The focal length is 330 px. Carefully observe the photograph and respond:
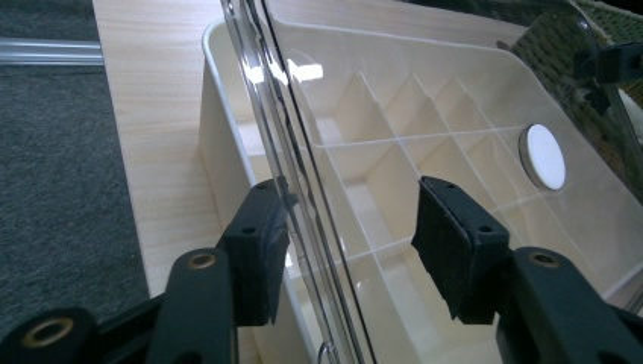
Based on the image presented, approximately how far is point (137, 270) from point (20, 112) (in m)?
0.485

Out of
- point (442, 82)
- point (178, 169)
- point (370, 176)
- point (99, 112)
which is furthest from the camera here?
point (99, 112)

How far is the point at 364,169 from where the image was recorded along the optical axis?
236mm

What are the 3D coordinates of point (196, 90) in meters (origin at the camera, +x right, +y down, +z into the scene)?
(-0.089, -0.065, 0.233)

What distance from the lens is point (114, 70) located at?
21.3 centimetres

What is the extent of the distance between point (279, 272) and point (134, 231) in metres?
0.811

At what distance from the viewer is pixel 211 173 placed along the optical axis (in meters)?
0.192

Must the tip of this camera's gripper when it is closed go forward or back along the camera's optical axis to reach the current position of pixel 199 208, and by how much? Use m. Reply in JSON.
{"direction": "forward", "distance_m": 0.077}

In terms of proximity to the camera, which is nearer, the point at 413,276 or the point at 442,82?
the point at 413,276

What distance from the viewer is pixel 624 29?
0.477m

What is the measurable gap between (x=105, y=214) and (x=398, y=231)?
76.6 centimetres

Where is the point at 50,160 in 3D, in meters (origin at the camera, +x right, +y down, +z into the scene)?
(-0.635, -0.052, 0.764)

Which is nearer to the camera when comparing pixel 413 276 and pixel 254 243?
pixel 254 243

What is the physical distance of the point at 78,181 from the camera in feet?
2.513

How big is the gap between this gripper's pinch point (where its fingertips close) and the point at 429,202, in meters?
0.031

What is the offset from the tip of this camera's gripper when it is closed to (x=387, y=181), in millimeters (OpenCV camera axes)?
(36, -8, 117)

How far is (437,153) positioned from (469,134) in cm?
2.9

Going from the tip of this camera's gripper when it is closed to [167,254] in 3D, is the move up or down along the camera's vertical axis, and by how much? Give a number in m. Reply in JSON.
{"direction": "down", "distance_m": 0.030}

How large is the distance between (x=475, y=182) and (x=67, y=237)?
32.23 inches

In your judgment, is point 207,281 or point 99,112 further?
point 99,112

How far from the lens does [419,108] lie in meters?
0.268

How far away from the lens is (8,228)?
67.0 cm

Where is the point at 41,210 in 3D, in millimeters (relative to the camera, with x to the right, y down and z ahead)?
(-609, 60, 708)

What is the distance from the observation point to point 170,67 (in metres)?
0.234

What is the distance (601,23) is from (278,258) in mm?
571

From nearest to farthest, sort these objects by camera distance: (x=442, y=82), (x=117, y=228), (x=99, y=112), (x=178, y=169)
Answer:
(x=178, y=169)
(x=442, y=82)
(x=117, y=228)
(x=99, y=112)

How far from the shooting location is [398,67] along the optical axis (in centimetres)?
25.5
